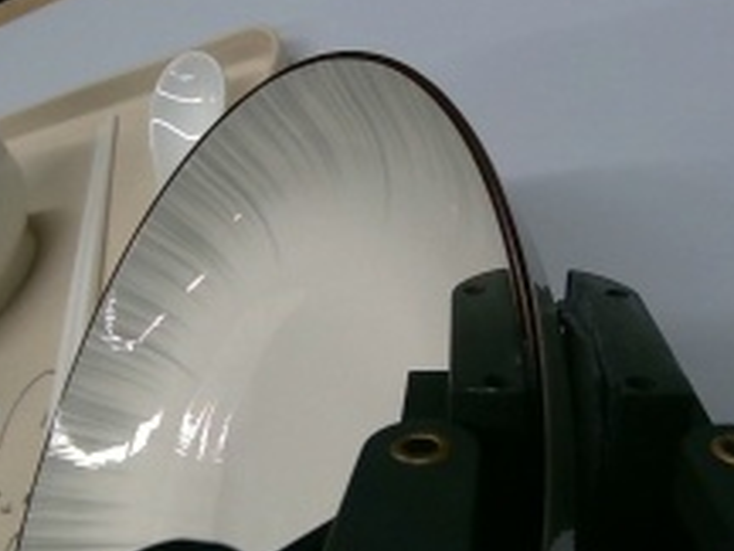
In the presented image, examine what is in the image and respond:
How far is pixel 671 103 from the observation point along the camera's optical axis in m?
0.198

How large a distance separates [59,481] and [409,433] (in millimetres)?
169

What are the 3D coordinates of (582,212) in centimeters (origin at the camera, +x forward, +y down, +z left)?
(19.5, -1.7, -5.9)

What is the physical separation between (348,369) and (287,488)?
0.034m

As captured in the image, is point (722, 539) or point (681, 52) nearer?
point (722, 539)

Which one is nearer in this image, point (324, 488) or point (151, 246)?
point (324, 488)

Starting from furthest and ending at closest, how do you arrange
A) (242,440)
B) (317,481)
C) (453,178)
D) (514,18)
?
(514,18) > (242,440) > (317,481) > (453,178)

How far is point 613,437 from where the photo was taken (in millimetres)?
74

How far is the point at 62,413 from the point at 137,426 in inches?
0.83

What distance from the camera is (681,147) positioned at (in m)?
0.188

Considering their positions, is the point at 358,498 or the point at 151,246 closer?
the point at 358,498

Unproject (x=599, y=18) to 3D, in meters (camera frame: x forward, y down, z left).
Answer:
(0.234, -0.083, -0.075)

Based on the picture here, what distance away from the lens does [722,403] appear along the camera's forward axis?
5.79 inches

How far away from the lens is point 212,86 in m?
0.311

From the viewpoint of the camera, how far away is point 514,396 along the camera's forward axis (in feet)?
0.248

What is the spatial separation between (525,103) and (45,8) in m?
0.439

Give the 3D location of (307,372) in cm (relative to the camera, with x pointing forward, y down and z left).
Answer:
(19.7, 2.6, 1.5)

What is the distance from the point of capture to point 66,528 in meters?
0.206

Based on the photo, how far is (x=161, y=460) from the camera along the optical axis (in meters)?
0.215

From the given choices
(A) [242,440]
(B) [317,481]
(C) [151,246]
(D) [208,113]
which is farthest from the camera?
(D) [208,113]

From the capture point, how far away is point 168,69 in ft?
1.078

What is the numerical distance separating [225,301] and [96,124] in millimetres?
222

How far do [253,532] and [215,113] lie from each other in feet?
0.576
